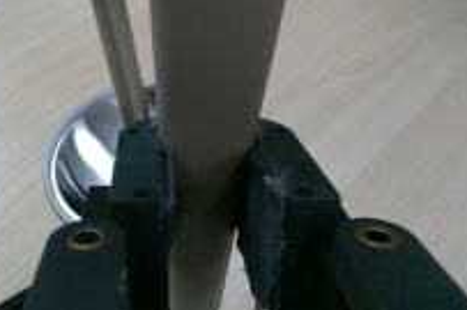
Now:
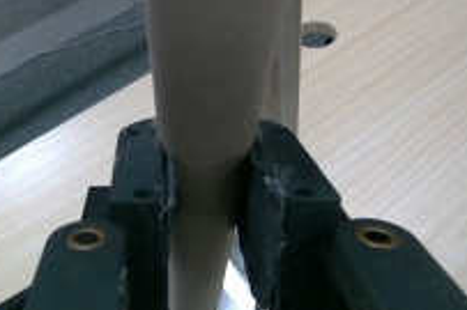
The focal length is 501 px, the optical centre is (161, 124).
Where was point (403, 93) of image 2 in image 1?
out of view
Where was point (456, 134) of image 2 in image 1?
[320, 2]
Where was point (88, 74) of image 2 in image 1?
out of view
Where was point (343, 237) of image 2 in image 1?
on the gripper
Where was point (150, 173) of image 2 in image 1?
on the gripper
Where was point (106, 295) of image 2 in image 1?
on the gripper
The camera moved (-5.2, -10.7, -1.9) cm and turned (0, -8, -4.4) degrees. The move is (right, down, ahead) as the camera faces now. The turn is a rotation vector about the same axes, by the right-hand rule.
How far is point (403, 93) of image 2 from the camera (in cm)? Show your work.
Match in image 1: out of view, so can't triangulate
Depth: about 49.3 cm
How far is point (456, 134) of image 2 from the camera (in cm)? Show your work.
Match in image 1: (320, 2)
Lens distortion: small
With the camera's turn undone = (320, 2) rotated by (0, 8, 4.4) degrees = (411, 11)
Disparity in y = 11 - 134 = -123 px
Pixels from centre = 11 - 124 = -113 px
Depth = (focal length * move down - pixels from centre * move ahead) / disparity = (501 * (-10.7) - (-113) * (-1.9)) / (-123) = (-5360.7 - 214.7) / (-123) = -5575.4 / (-123) = 45.3 cm
